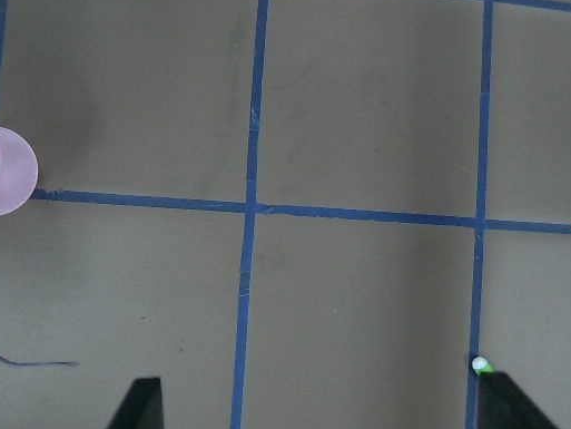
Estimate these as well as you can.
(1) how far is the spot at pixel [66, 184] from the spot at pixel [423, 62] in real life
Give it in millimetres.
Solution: It's about 373 mm.
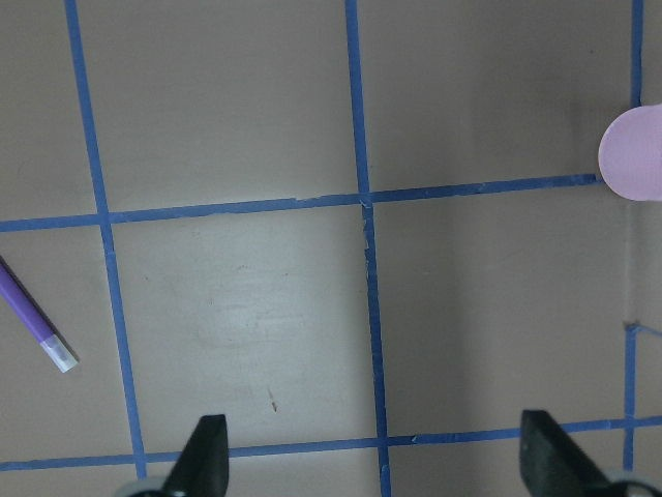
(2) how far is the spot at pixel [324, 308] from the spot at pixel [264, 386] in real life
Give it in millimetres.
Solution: It's about 98 mm.
